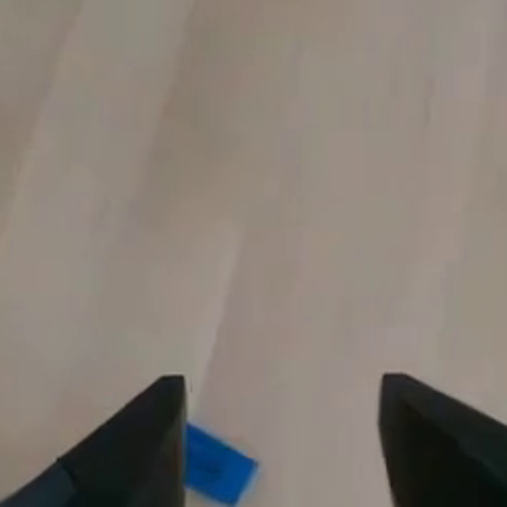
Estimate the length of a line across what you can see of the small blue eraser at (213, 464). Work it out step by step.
Actual span: about 2.2 cm
Edge pixels: (196, 493), (227, 442)
Apparent span = sqrt((227 - 196)^2 + (493 - 442)^2) = 60 px
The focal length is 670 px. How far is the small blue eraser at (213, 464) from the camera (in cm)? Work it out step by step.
Depth = focal length * actual span / apparent span = 670 * 2.2 / 60 = 24.6 cm
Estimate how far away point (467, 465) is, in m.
0.08
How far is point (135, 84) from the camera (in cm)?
28.5
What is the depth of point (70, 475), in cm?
7.3
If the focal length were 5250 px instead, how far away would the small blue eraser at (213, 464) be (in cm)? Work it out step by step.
Depth = focal length * actual span / apparent span = 5250 * 2.2 / 60 = 192.5 cm
